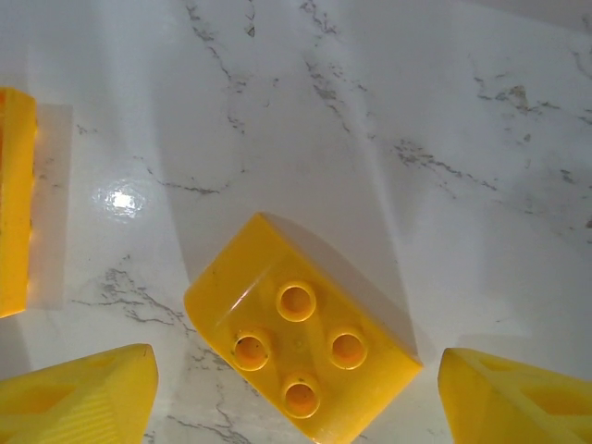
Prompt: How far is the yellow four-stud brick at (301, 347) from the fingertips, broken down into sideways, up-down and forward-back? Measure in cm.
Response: right: 0.1 cm, up: 0.6 cm, forward: 0.0 cm

